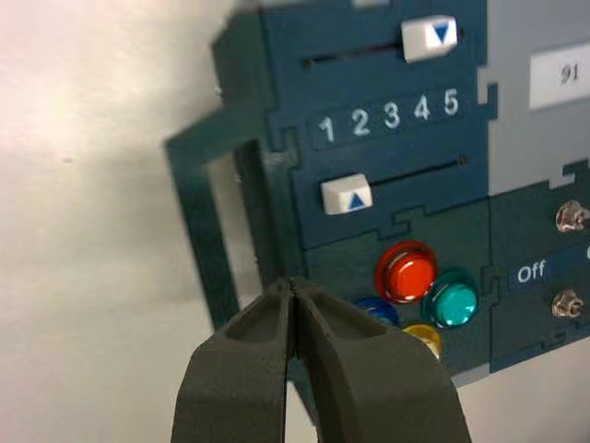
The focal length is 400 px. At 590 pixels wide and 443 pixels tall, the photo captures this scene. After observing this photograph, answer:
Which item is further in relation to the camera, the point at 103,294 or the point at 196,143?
the point at 103,294

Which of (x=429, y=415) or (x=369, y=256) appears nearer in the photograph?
(x=429, y=415)

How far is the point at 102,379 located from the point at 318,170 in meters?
0.207

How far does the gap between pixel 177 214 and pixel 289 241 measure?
0.323 feet

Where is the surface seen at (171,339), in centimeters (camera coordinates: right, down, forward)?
(-8.4, 8.0, 26.6)

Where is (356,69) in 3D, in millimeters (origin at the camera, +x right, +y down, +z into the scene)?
(25, -63, 168)

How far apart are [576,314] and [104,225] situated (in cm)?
28.0

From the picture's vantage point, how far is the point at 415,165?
19.0 centimetres

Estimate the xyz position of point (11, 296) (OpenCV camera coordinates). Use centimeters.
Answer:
(-17.1, 4.5, 22.6)

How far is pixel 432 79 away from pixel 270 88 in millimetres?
75

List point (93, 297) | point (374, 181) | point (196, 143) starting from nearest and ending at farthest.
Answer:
point (196, 143)
point (374, 181)
point (93, 297)

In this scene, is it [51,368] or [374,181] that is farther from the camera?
[51,368]

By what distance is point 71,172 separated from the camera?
0.220m

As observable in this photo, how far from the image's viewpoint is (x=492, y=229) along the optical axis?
0.698 ft

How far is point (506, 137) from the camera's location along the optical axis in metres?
0.201

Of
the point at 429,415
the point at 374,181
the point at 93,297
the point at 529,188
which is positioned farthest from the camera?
the point at 93,297

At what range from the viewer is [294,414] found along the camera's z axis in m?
0.315

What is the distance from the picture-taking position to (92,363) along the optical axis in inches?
9.94

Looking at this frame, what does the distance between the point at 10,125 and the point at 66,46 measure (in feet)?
0.172

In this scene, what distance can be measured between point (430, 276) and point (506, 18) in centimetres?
12.1

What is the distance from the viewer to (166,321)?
0.262 metres

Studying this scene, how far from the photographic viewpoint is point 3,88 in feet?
0.654

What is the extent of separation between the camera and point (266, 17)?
151 millimetres
